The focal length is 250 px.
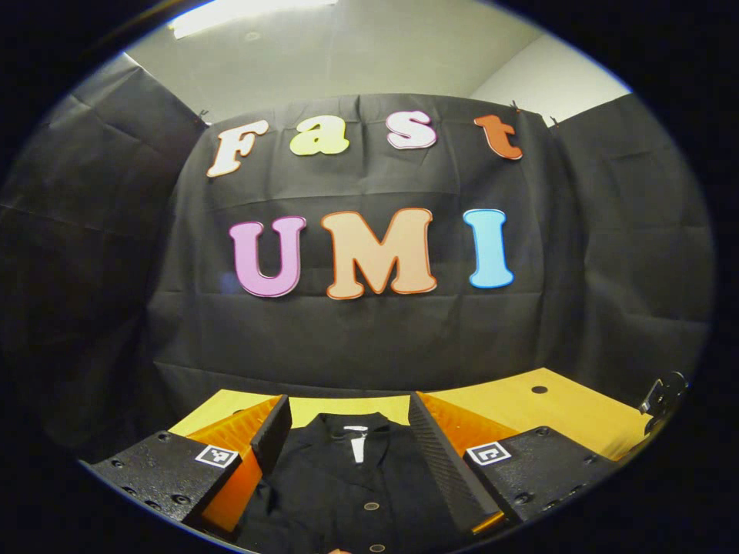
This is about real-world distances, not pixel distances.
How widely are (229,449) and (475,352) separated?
30.69 inches

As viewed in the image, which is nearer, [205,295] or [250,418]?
[250,418]

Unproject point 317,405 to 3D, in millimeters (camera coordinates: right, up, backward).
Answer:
(-130, -384, -551)

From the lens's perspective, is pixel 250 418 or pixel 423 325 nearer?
pixel 250 418

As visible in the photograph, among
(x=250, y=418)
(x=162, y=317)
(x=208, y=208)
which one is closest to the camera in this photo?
(x=250, y=418)

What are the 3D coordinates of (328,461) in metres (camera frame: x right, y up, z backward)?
(-0.065, -0.380, -0.317)

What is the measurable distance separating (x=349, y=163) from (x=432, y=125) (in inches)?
14.89

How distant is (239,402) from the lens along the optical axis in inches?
20.03

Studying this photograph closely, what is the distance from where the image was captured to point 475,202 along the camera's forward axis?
0.72 m

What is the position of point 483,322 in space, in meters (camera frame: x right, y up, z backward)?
(0.363, -0.162, -0.705)

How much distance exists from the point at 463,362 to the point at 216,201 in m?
1.13

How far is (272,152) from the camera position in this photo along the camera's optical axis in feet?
2.59

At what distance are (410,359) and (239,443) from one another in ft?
2.30

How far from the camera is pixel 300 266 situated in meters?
0.76

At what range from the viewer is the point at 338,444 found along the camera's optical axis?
0.37 metres

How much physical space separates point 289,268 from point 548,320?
929 millimetres

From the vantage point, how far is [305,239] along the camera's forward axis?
0.76m

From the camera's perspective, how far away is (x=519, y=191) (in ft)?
2.28

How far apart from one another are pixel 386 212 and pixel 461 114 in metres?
0.61

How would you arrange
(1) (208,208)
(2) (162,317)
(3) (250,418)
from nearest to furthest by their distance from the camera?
(3) (250,418) → (2) (162,317) → (1) (208,208)

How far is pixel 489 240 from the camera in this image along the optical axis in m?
0.71

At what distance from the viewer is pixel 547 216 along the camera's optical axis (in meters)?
0.67
